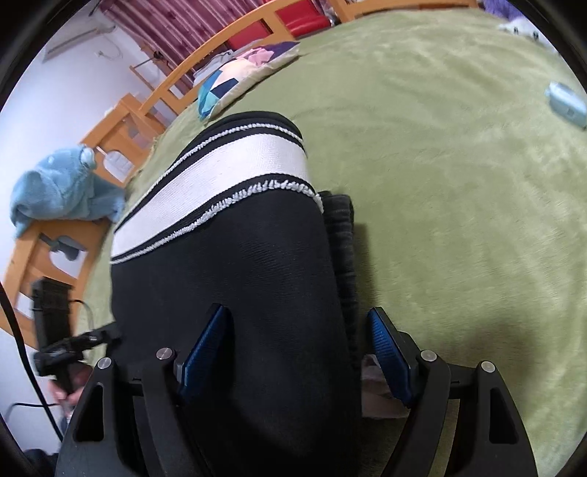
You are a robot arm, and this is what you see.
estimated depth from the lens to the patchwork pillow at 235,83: 46.8 cm
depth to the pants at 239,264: 10.7 cm
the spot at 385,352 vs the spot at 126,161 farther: The spot at 126,161
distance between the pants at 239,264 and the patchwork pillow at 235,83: 59.6 cm
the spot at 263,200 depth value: 10.3 cm
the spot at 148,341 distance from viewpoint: 14.9 cm
